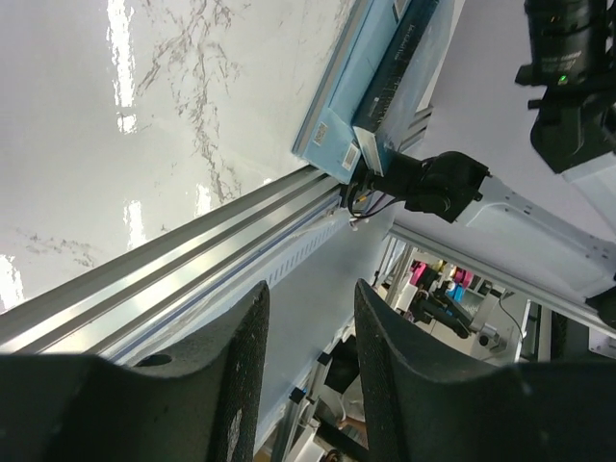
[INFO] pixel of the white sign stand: not in frame
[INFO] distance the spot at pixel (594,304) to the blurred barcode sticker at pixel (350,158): 14 inches
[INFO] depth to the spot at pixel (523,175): 30 inches
